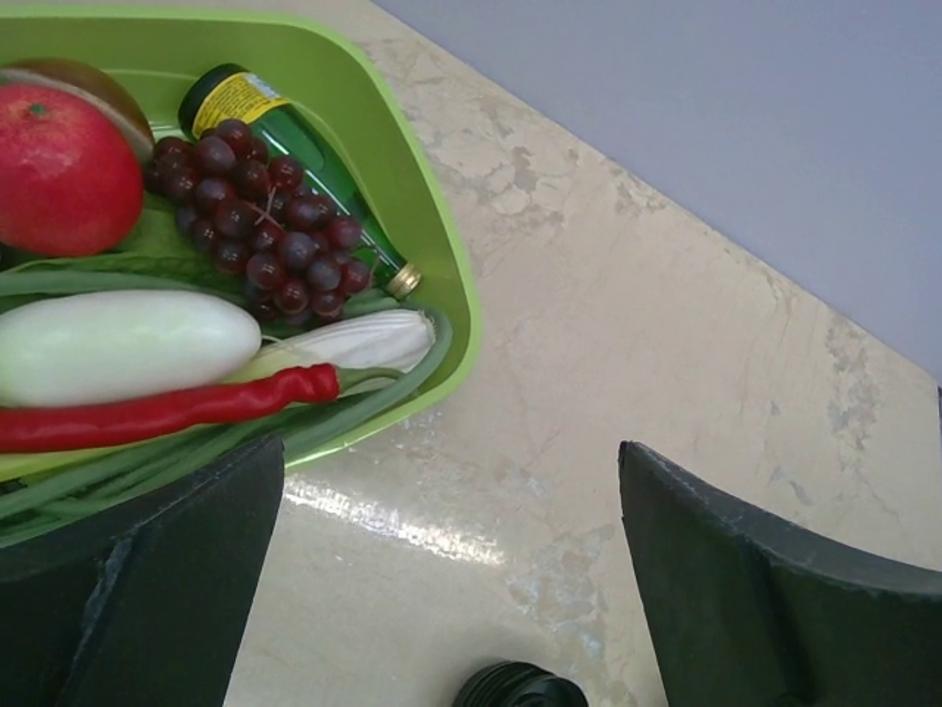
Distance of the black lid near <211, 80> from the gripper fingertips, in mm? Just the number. 327
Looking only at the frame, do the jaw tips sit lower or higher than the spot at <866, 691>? higher
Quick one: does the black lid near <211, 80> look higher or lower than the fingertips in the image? higher
